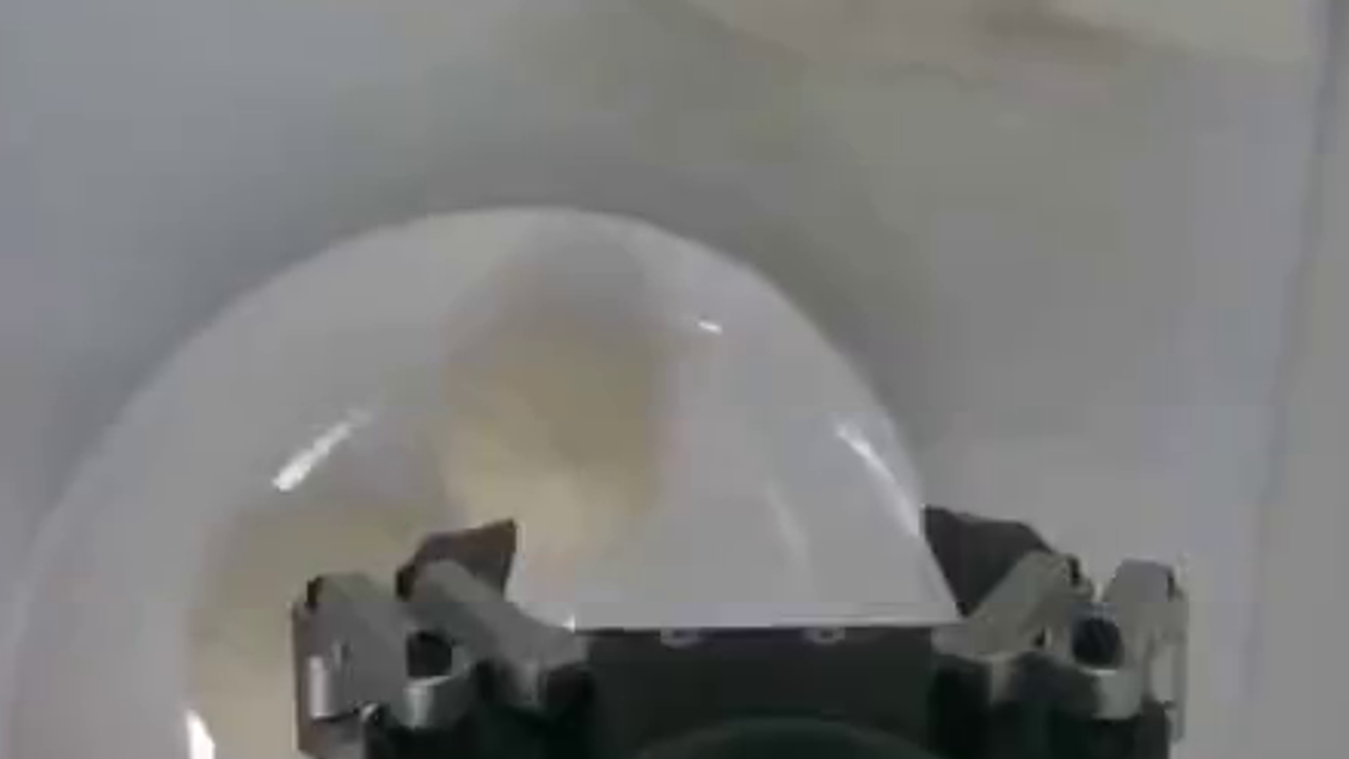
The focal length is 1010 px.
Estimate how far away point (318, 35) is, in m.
0.333
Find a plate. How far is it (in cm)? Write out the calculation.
Pixel: (533, 367)
Edges: (16, 663), (843, 357)
Span in the image = sqrt((843 - 16)^2 + (663 - 357)^2) = 882 px
Actual span ≈ 27.4 cm
Depth = focal length * actual span / span in the image = 1010 * 27.4 / 882 = 31.4 cm
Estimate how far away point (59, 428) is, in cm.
30.2
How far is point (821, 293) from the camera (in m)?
0.398
